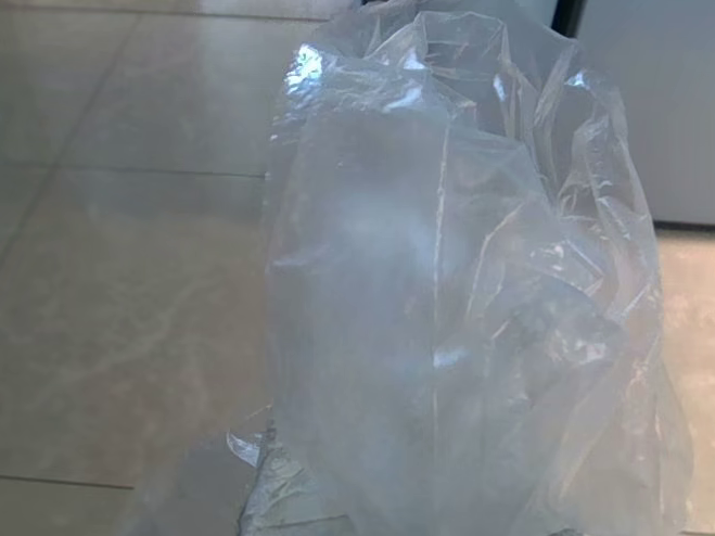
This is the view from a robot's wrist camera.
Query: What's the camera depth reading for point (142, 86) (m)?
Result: 1.436
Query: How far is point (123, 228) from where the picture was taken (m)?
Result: 1.120
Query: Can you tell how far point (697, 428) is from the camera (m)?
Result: 0.889
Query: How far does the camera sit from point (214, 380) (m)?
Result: 0.912
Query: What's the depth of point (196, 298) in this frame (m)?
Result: 1.016
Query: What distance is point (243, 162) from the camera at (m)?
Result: 1.264
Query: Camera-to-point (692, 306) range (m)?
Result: 1.061
